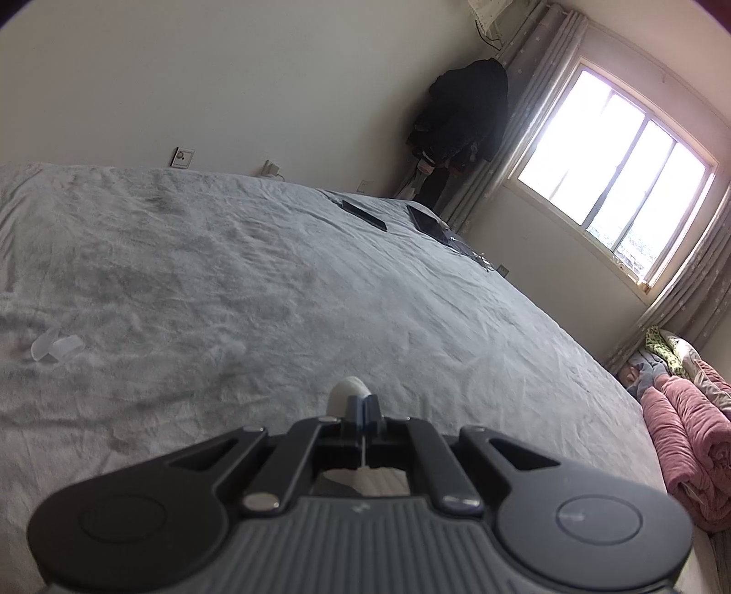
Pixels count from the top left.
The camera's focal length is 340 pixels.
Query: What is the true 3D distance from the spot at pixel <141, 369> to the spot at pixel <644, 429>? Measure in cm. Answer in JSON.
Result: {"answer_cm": 148.9}
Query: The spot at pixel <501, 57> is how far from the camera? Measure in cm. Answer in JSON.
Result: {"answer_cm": 184.2}
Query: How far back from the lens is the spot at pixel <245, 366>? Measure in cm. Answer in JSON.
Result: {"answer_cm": 32.8}
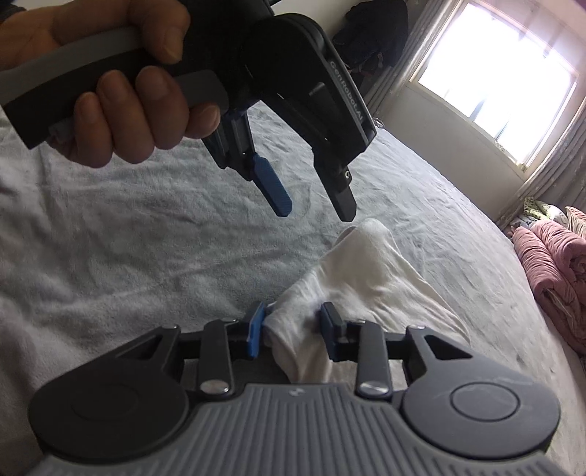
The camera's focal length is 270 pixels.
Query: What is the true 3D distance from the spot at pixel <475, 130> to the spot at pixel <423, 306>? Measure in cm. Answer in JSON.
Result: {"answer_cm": 246.4}
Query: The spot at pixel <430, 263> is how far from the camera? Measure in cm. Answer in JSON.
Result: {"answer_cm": 32.6}
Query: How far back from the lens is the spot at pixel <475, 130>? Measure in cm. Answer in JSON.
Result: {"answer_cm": 186.3}
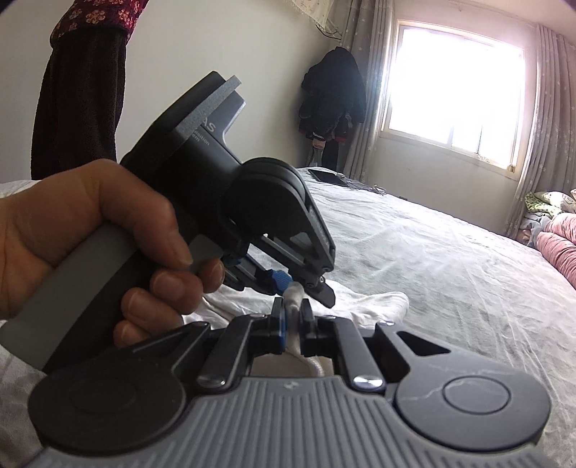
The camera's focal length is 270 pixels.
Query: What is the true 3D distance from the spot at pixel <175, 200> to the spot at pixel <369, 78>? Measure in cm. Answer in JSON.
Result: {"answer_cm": 259.5}
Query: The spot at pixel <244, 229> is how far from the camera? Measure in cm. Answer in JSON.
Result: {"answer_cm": 15.1}
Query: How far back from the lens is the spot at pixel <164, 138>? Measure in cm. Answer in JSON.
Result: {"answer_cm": 9.4}
